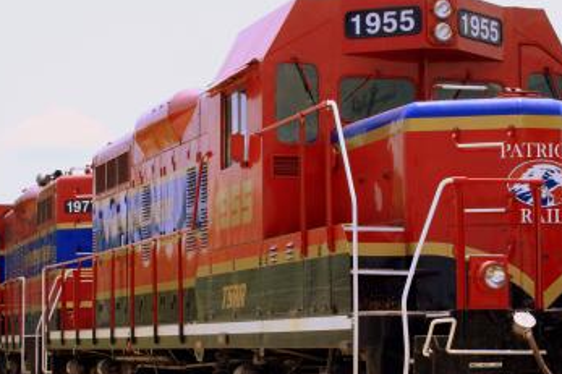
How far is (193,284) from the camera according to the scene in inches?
517

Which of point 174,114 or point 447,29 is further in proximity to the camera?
point 174,114

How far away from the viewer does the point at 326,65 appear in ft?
35.8

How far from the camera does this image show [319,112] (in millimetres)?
10866

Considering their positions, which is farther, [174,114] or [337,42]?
[174,114]

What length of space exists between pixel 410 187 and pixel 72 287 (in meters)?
9.84

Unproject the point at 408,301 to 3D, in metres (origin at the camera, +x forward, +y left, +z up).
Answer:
(9.62, -0.92, -0.83)

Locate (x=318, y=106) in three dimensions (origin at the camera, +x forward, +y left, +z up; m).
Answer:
(9.75, -0.27, 0.59)

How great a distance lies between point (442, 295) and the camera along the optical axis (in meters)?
9.53

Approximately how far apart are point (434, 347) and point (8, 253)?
1901cm

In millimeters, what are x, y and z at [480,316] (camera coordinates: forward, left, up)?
(8836, -1324, -861)

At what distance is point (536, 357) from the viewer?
8596mm

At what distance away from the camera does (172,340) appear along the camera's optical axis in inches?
538

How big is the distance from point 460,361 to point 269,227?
2656 mm

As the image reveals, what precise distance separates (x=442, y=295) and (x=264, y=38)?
2898mm

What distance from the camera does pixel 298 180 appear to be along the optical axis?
1089 cm

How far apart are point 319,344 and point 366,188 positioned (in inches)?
55.1

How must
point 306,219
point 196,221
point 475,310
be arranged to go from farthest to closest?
1. point 196,221
2. point 306,219
3. point 475,310

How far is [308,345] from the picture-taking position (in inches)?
394

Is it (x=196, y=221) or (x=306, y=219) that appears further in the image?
(x=196, y=221)

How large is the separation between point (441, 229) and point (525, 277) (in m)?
0.69

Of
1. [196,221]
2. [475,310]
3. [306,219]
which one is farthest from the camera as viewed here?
[196,221]

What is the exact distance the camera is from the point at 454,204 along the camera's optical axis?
9475 mm
